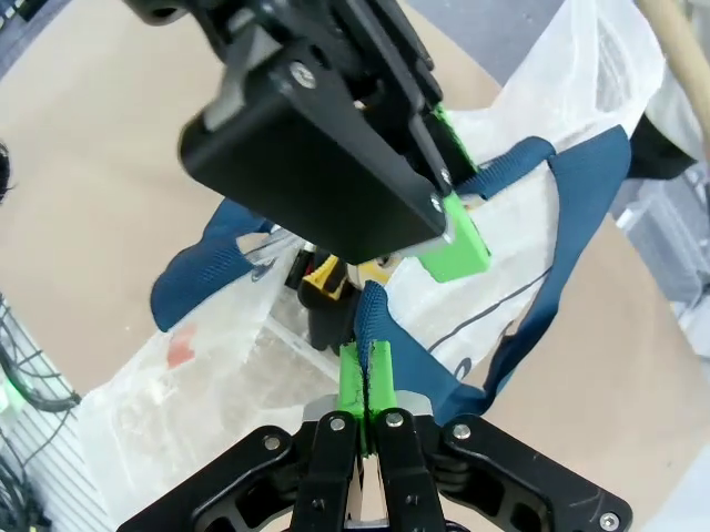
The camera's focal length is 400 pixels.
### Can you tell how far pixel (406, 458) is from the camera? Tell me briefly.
8.9 centimetres or so.

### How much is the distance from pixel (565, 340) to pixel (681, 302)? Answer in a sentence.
I get 146.9 centimetres.

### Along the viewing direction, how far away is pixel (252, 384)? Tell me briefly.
Estimated at 39.3 centimetres.

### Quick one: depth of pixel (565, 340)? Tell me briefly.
Estimated at 42.5 centimetres.

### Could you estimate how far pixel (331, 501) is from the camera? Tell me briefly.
7.7 centimetres.

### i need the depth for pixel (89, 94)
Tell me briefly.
37.1 centimetres from the camera.

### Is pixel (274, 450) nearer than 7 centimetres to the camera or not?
No.

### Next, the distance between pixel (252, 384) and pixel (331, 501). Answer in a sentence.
They're about 33.8 centimetres apart.

